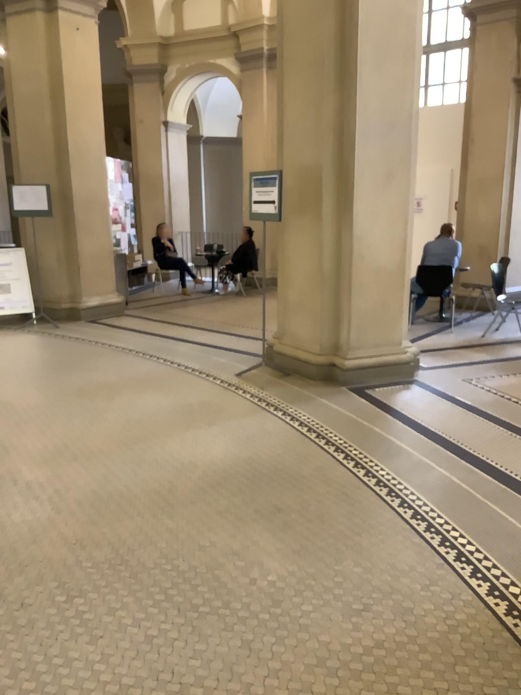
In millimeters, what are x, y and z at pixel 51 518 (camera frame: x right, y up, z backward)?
(-1061, -874, -2947)

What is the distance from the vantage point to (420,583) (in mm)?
2426

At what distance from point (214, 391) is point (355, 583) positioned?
266cm

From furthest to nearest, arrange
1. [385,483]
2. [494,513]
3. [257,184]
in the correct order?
1. [257,184]
2. [385,483]
3. [494,513]

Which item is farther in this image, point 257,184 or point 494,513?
point 257,184

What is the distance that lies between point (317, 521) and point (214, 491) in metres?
0.63

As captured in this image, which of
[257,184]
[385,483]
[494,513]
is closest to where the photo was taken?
[494,513]

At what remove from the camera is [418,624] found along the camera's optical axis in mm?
2193

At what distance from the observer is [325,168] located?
4.97m

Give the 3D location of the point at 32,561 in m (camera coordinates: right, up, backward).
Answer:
(-1.02, -0.96, -2.59)

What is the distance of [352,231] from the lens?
484 centimetres

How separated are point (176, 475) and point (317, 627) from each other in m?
1.45

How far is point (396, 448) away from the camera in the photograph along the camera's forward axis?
148 inches

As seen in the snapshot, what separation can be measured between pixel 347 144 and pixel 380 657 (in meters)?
3.92

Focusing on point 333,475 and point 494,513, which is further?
point 333,475

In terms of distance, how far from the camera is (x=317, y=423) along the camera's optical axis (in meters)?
4.20

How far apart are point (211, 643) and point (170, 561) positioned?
536 mm

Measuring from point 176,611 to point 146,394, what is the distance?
8.83 ft

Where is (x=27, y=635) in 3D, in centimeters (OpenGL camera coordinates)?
(-87, -108, -217)

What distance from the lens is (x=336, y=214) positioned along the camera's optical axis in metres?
4.97

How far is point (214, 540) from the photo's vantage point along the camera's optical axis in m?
2.75

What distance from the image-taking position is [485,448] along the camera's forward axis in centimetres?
375
